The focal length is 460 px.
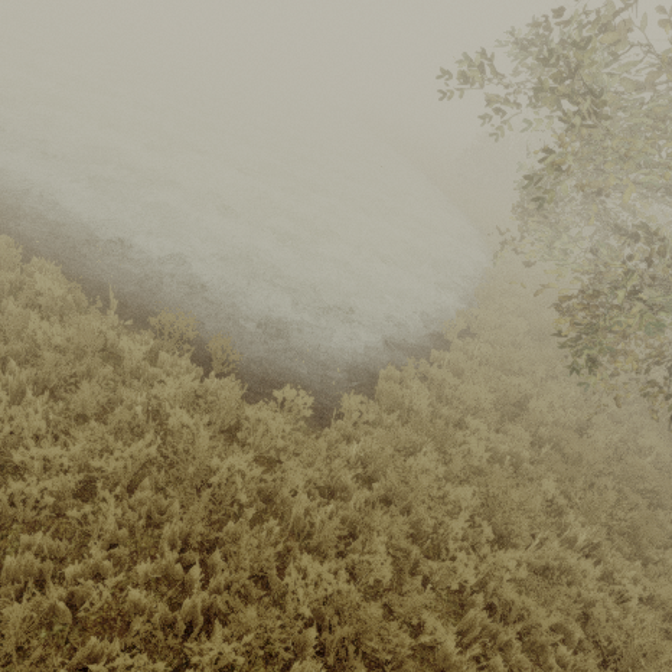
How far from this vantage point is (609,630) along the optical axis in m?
5.26

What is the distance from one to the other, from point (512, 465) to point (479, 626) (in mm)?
3290

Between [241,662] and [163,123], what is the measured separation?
2295 cm

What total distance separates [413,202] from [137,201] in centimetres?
1572

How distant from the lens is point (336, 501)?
5.53 meters

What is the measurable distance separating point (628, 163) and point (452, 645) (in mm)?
6723

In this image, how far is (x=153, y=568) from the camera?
405cm

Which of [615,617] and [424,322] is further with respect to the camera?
[424,322]

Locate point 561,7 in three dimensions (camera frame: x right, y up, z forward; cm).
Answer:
(315, 463, 700)

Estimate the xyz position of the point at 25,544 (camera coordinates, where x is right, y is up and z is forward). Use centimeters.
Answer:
(-277, -185, 381)

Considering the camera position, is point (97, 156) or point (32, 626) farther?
point (97, 156)

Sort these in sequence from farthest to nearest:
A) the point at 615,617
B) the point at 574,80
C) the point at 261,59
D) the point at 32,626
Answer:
the point at 261,59, the point at 574,80, the point at 615,617, the point at 32,626

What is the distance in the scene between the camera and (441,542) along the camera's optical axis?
5.35m

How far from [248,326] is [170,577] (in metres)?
4.96

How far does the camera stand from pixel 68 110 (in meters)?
17.1

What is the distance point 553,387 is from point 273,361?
5.74 m

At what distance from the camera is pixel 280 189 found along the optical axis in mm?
18442

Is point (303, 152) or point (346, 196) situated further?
point (303, 152)

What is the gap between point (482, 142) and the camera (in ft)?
101

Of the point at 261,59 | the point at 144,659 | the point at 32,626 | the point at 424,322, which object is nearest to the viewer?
the point at 144,659

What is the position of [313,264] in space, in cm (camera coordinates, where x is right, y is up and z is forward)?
(-66, 192, 1255)
